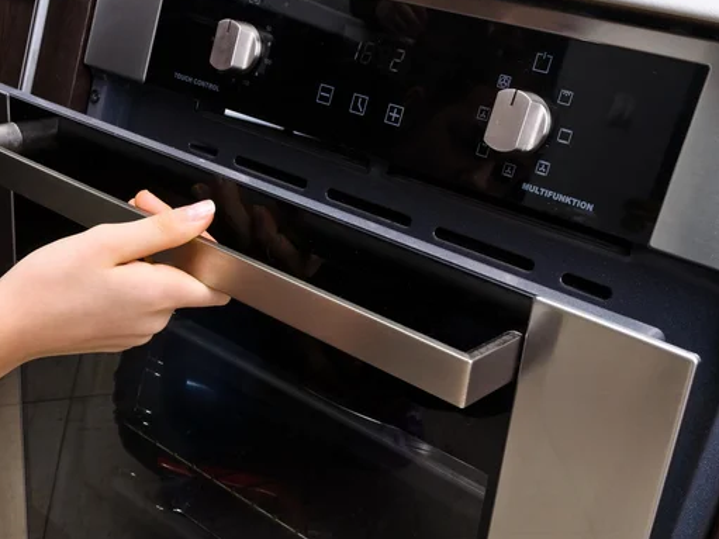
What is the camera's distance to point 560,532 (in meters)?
0.38

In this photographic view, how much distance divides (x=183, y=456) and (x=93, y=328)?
161 mm

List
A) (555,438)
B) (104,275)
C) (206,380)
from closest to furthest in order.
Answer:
(555,438) → (104,275) → (206,380)

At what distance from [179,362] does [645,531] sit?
333 millimetres

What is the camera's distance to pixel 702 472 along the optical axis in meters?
0.41

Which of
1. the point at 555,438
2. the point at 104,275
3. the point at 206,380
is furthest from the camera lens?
the point at 206,380

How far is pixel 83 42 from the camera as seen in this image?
62cm

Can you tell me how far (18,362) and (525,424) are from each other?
1.04ft

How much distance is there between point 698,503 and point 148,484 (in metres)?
0.40

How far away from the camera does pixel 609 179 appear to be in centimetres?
42

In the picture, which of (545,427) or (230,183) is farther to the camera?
(230,183)

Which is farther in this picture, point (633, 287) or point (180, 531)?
point (180, 531)

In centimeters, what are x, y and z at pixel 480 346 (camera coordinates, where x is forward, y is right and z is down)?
(36, 5, 3)

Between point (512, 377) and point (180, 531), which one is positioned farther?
point (180, 531)

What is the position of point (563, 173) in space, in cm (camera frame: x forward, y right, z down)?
(43, 11, -5)

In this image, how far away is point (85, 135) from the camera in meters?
0.51

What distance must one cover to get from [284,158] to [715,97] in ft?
0.91

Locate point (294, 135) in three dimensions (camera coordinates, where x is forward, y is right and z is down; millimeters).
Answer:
(544, -44, -92)

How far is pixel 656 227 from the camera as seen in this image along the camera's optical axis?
1.33 feet

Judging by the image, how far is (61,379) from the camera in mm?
625

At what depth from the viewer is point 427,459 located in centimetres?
44

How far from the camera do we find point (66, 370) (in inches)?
24.2

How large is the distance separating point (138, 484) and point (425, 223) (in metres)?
0.32
